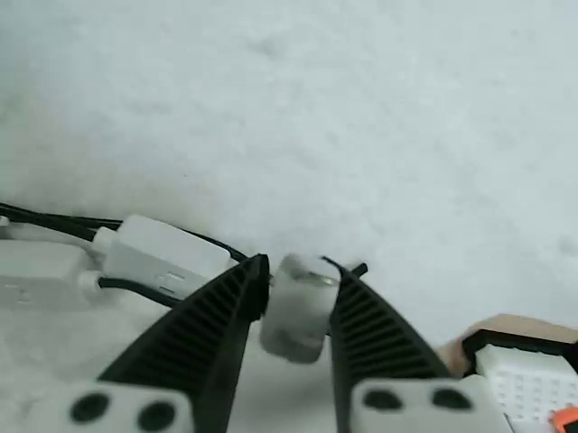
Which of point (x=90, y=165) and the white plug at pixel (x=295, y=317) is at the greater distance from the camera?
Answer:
Looks like point (x=90, y=165).
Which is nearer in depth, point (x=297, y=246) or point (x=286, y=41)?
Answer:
point (x=286, y=41)
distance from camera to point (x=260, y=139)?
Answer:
About 16.8 cm.
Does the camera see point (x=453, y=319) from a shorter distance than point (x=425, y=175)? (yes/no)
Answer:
No.
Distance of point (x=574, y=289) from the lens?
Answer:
20.6 cm or so.
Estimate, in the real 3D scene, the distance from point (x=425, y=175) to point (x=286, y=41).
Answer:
It's about 8.0 cm.
